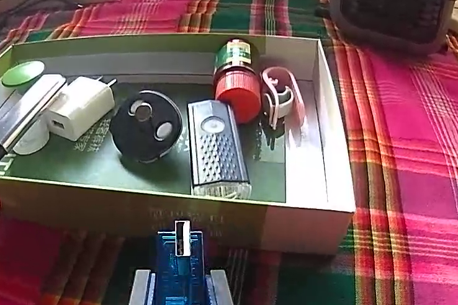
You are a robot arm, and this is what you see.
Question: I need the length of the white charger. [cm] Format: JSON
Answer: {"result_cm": 4.8}

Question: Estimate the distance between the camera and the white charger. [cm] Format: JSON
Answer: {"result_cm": 23.3}

